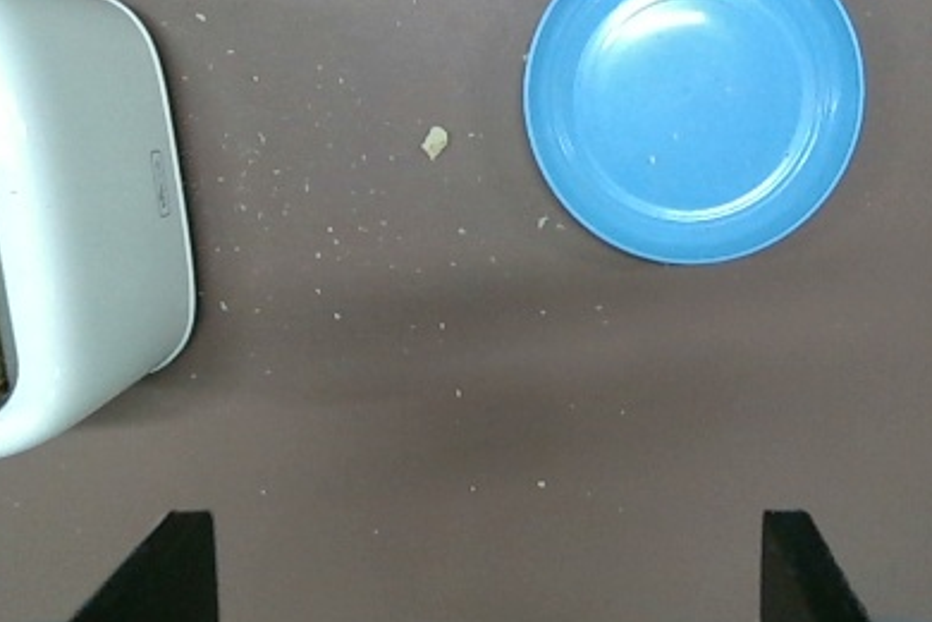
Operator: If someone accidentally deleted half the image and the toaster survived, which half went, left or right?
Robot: right
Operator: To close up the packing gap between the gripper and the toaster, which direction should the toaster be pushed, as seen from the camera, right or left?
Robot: right
